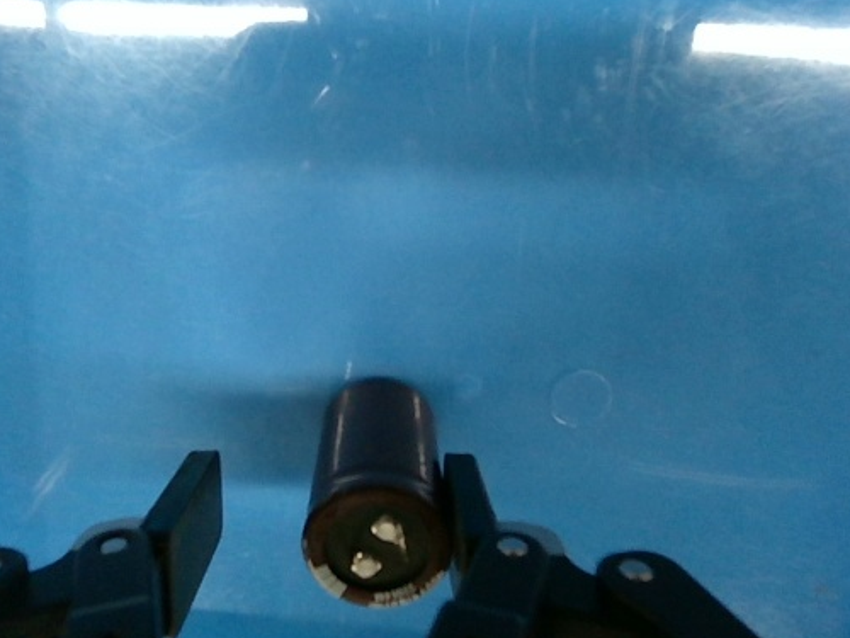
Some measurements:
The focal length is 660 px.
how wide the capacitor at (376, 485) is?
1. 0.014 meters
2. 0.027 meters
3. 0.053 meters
2

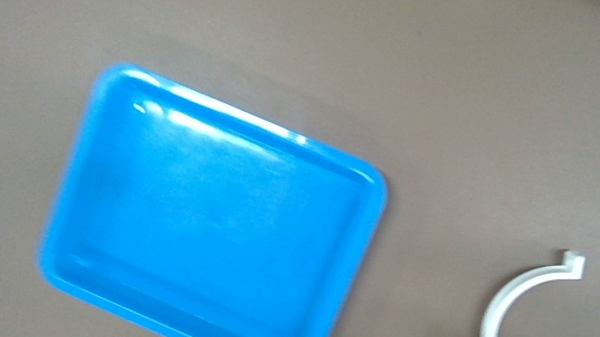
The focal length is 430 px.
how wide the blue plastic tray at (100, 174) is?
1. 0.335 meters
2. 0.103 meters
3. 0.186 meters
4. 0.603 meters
1

